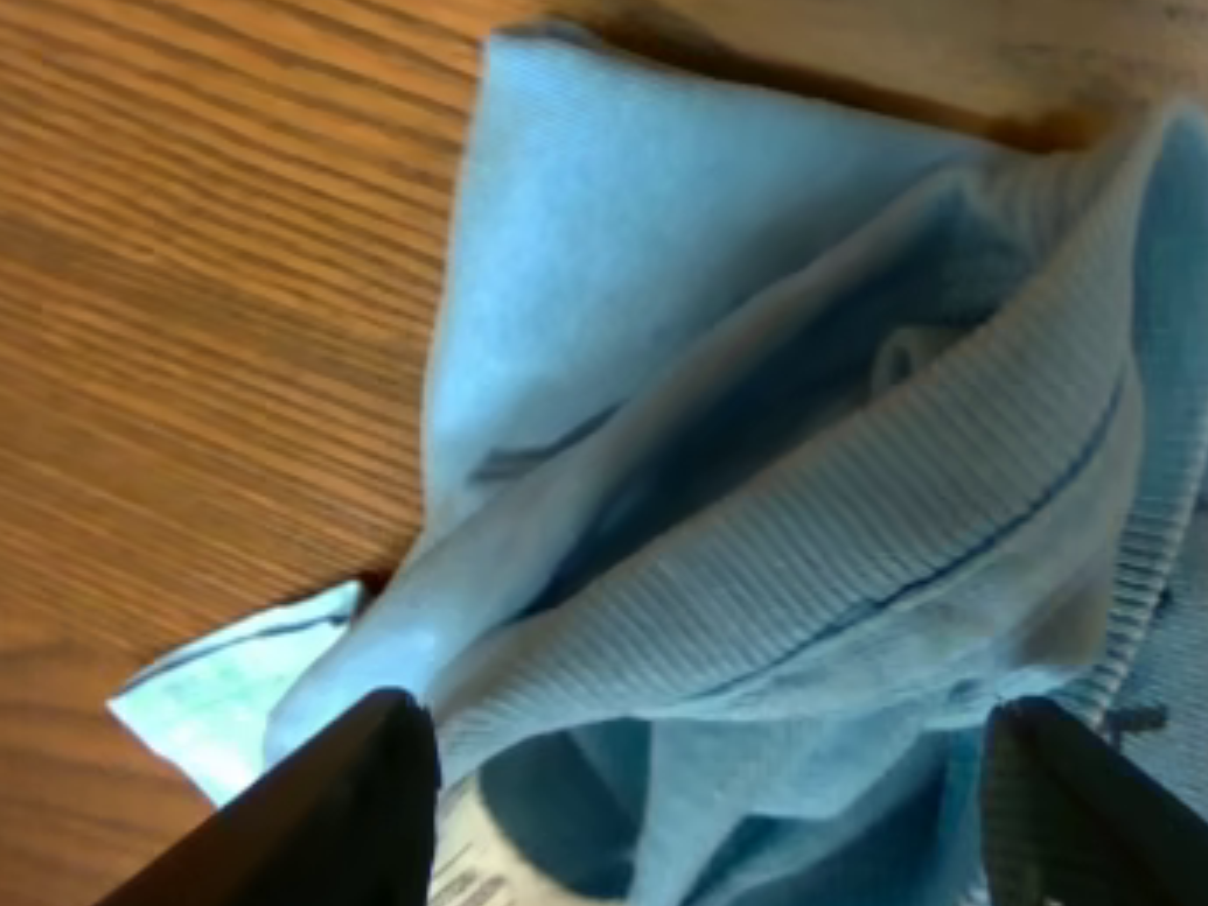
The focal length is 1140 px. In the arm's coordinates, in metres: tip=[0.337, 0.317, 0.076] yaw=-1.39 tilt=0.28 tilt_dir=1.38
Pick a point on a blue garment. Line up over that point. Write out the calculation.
Blue garment: pixel (929, 428)
Where the gripper would land: (751, 637)
Gap right in the picture: about 0.015 m
Gap up in the picture: about 0.020 m
Picture right, in the arm's axes = (cos(yaw), sin(yaw)) = (cos(-1.39), sin(-1.39)) = (0.180, -0.984)
Picture up, in the arm's axes = (-sin(yaw), cos(yaw)) = (0.984, 0.180)
Move = gap right * picture right + gap up * picture up = 0.015 * (0.180, -0.984) + 0.020 * (0.984, 0.180) = (0.022, -0.011) m
Target = tip + move = (0.337, 0.317) + (0.022, -0.011) = (0.359, 0.306) m
Length of the move = sqrt(0.022^2 + (-0.011)^2) = 0.025 m
Lined up before the move (within 0.02 m)? 0.025 >= 0.02, so no
